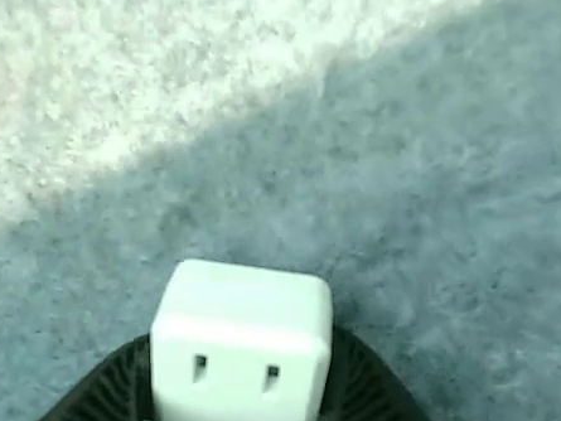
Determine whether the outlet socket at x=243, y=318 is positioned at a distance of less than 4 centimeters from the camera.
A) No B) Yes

A

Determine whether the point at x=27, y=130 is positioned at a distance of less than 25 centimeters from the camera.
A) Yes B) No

A

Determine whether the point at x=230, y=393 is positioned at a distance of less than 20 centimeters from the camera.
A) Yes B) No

A

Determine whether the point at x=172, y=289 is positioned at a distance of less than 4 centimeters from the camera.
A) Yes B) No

B

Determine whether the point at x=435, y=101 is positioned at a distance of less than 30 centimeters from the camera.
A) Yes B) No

A

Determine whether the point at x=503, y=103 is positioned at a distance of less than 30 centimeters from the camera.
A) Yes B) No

A

